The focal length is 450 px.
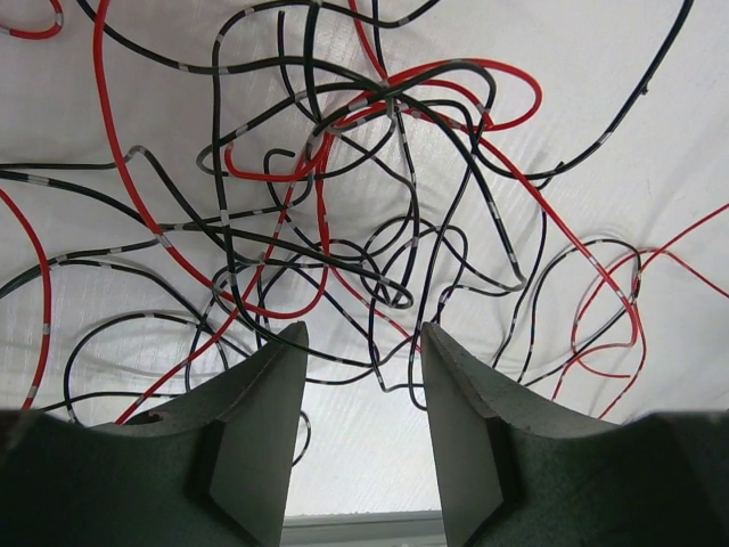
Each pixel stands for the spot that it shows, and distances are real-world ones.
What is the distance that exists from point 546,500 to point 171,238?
0.123 m

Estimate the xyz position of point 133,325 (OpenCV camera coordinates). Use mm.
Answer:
(-73, 12, 149)

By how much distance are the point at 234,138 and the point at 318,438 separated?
0.137 m

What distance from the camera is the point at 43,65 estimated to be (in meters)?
0.107

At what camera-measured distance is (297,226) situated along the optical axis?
0.146m

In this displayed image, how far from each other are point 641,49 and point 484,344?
12.7cm

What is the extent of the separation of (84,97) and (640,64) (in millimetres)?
176

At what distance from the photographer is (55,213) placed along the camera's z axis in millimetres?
124

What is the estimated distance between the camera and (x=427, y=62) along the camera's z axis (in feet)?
0.428

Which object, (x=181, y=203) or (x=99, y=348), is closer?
(x=181, y=203)

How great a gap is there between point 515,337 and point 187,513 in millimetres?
175

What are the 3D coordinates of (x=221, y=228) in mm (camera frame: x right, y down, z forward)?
(-40, -19, 136)

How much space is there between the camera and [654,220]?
0.190 meters

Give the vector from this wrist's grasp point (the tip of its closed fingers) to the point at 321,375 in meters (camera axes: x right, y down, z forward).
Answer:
(-0.011, 0.019, 0.034)

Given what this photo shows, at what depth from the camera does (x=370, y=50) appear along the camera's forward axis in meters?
0.124

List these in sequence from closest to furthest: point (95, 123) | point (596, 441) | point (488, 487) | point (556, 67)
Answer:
point (596, 441) < point (488, 487) < point (95, 123) < point (556, 67)

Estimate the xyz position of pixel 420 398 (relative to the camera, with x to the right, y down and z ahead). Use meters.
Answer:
(0.032, 0.052, 0.209)

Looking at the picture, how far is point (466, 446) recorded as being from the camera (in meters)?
0.083

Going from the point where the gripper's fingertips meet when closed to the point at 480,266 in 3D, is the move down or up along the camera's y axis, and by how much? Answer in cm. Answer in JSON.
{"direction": "up", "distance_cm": 2.6}

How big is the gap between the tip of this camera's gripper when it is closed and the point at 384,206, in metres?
0.047

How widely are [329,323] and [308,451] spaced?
7.3 centimetres

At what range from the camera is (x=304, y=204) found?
0.469ft

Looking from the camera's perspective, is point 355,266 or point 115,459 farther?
point 355,266

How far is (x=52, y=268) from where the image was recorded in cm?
13.2

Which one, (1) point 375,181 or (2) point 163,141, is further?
(1) point 375,181

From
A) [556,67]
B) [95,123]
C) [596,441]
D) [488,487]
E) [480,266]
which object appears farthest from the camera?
[480,266]

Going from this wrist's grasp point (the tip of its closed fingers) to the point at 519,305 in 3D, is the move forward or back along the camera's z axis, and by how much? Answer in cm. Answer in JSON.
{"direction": "forward", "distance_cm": 4.5}
